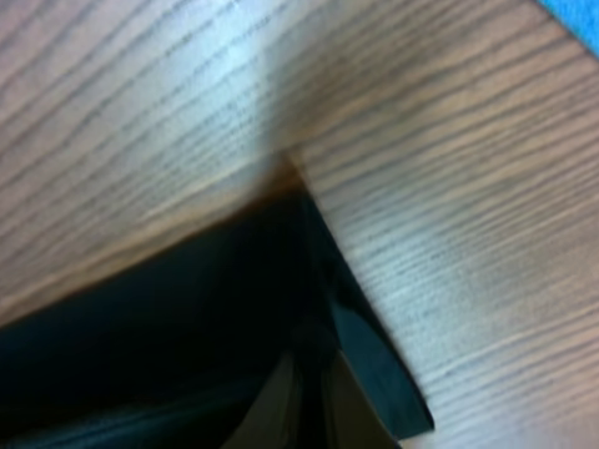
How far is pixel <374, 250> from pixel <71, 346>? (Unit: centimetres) My estimate is 18.0 centimetres.
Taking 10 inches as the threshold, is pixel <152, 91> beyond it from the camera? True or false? false
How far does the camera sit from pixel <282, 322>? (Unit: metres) Its depth is about 0.230 metres.
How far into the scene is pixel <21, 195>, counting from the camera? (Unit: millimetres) About 192 millimetres from the camera.
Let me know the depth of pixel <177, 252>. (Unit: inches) Pixel <177, 252> sits about 8.1 inches away.
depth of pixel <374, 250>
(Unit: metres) Estimated at 0.204 metres.
